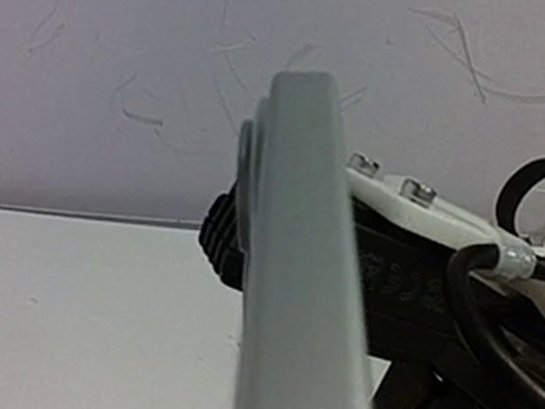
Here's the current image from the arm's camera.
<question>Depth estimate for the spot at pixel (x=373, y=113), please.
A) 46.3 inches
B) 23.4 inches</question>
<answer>B</answer>
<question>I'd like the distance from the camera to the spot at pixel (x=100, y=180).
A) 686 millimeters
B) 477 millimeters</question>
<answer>A</answer>
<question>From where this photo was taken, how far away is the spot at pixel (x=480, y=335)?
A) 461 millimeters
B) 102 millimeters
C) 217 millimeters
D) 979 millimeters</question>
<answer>B</answer>
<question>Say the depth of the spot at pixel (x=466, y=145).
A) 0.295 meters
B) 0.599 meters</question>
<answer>B</answer>
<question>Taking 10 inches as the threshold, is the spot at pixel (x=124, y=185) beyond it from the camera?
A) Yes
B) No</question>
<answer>A</answer>
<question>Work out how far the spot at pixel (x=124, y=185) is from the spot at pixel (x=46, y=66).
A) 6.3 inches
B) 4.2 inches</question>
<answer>A</answer>
